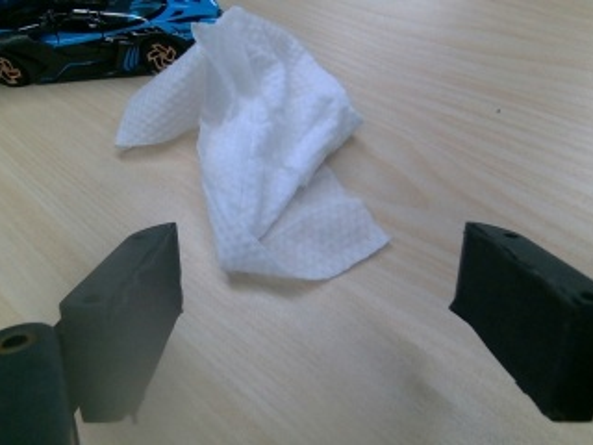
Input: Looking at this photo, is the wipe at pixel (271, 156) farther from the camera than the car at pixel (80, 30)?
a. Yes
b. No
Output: b. No
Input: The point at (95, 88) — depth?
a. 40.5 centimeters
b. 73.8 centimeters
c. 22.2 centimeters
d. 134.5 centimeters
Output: c. 22.2 centimeters
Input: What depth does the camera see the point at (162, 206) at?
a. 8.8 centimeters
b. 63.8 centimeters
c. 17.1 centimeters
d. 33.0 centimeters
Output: c. 17.1 centimeters
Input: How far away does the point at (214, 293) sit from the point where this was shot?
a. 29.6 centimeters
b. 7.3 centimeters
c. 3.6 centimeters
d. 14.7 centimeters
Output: d. 14.7 centimeters
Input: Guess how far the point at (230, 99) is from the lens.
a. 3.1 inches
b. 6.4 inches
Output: b. 6.4 inches
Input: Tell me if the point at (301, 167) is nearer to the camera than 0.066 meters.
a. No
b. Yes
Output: a. No
